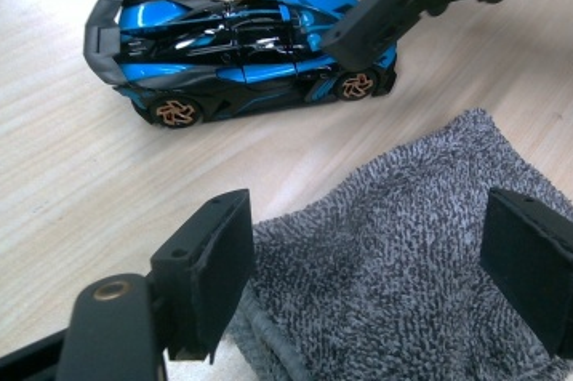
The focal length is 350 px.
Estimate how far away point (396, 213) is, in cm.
13.3
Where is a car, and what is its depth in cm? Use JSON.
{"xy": [236, 52], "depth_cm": 16.6}
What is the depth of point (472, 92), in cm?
20.2
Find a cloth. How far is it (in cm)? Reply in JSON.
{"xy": [396, 261], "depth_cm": 11.9}
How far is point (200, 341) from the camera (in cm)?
6.7
